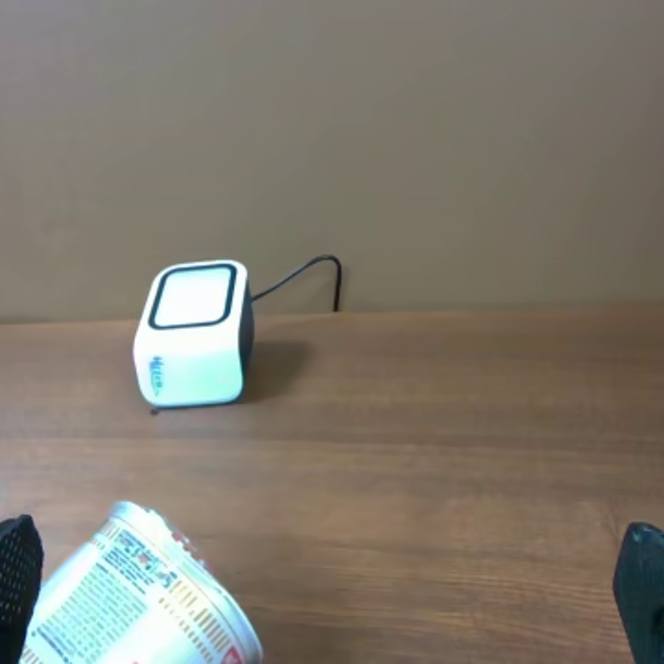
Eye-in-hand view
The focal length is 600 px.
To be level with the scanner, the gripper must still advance 0.370 metres.
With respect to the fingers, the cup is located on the left.
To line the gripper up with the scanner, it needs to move 0.109 metres left.
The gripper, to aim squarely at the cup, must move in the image down.
